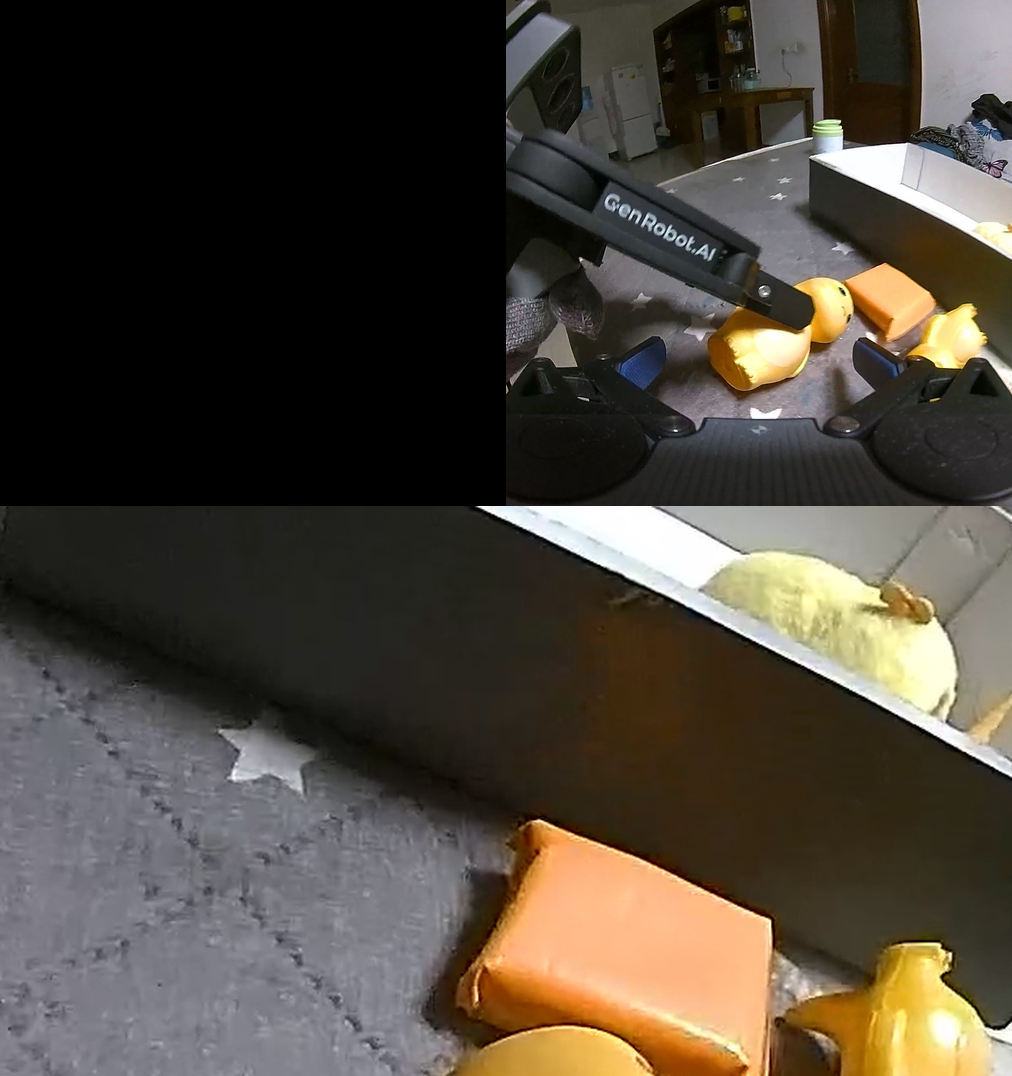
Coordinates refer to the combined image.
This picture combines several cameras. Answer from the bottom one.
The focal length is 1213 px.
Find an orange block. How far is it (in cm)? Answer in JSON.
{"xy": [621, 970], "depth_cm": 22.4}
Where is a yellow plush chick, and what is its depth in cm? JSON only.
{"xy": [842, 620], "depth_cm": 30.6}
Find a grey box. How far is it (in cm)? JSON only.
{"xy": [393, 571], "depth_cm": 22.9}
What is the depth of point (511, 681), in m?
0.246
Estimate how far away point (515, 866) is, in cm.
24.0
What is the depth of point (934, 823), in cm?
25.8
